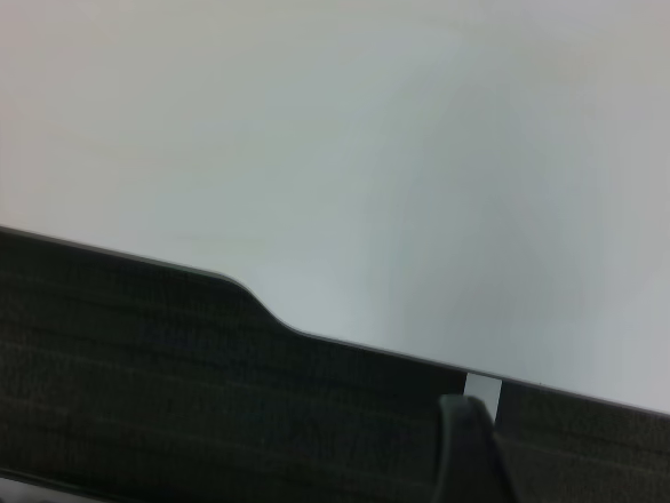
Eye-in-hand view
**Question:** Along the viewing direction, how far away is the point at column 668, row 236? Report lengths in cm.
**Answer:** 46.2 centimeters

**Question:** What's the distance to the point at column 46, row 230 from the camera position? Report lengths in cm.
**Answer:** 45.3 centimeters

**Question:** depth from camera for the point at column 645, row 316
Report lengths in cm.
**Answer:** 44.9 centimeters

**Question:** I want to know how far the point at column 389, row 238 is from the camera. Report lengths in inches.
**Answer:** 18.0 inches

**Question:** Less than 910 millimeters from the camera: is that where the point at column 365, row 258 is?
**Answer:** yes

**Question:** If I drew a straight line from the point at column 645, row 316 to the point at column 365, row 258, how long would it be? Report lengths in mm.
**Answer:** 182 millimeters

